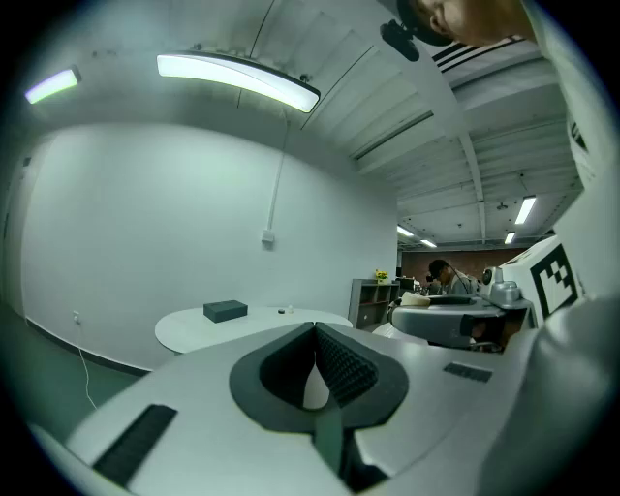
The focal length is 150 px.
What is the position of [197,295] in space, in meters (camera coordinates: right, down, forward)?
(-0.857, 0.352, 0.902)

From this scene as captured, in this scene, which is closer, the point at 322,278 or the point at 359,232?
the point at 322,278

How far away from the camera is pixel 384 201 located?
81.10 inches

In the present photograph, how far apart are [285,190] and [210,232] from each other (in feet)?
2.429

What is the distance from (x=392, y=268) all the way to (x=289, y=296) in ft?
5.431

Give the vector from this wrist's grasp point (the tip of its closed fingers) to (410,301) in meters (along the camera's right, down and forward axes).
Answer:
(0.100, 0.005, 0.028)

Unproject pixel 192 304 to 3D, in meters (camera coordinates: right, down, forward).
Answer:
(-0.895, 0.418, 0.878)

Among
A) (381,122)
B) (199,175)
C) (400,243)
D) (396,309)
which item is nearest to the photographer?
(396,309)

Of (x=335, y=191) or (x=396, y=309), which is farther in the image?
(x=335, y=191)

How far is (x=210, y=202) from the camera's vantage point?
0.983 m

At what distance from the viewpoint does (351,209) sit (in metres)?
1.686

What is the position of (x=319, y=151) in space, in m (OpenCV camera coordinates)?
(0.085, -1.133, 1.515)

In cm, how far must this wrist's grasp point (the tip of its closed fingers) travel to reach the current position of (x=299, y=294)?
126.0

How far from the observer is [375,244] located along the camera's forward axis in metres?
1.872

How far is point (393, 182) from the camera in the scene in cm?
219.8

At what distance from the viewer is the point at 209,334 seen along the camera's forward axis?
565 millimetres

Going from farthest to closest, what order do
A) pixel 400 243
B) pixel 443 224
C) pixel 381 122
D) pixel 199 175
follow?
pixel 400 243 → pixel 443 224 → pixel 381 122 → pixel 199 175

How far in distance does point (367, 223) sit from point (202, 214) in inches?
70.20

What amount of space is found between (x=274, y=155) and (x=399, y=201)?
8.746 ft

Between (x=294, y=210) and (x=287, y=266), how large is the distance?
0.519 meters

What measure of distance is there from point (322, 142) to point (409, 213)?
284.8 centimetres

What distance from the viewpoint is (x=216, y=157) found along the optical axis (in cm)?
99.8

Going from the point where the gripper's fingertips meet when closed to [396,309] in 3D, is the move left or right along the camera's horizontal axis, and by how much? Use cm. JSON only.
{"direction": "right", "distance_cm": 8.3}

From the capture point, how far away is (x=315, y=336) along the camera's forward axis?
0.332 feet

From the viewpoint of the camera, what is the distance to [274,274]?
1.207 m

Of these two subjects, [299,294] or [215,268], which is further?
[299,294]

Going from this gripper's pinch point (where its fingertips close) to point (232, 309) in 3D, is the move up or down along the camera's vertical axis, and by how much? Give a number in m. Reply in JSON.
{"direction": "down", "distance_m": 0.319}
